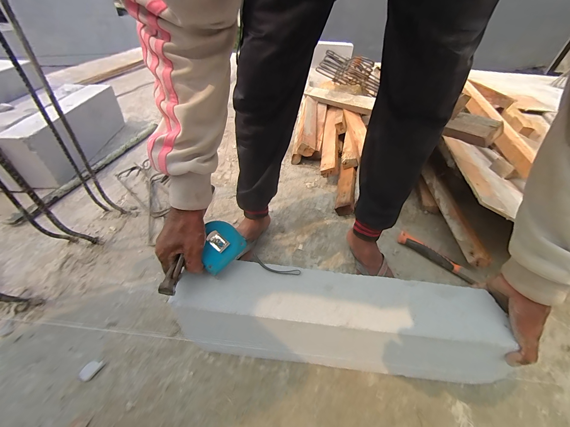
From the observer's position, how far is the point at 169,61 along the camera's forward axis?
0.28m

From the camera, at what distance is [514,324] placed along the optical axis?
35.5 centimetres

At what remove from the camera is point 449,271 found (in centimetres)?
67.7

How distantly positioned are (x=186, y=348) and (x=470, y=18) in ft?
2.47

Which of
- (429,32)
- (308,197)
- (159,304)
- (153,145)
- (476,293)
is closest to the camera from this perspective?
(153,145)

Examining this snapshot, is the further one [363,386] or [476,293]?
[363,386]

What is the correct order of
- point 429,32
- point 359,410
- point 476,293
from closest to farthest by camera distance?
point 429,32 < point 476,293 < point 359,410

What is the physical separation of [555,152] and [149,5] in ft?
1.49

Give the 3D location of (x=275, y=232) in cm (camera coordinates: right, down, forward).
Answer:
(-3.2, 6.1, 76.8)

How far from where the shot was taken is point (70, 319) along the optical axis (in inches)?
21.18

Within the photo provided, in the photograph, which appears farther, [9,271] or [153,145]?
[9,271]

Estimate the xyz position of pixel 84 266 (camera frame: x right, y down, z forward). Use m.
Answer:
(-0.529, 0.142, 0.634)

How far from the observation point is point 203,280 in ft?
1.35

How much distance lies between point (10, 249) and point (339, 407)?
94.9 cm

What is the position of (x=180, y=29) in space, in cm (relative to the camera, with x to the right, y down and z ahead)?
(-11.4, -20.2, 26.2)

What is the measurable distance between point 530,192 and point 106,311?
0.81 m

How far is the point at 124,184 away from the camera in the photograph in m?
0.92

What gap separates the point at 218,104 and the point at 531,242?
0.46 m

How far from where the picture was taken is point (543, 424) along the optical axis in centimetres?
45.4

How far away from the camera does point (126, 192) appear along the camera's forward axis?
0.88 m

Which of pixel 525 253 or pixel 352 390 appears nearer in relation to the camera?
pixel 525 253

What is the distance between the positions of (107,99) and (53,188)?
529 mm

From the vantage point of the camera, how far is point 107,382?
1.519 feet
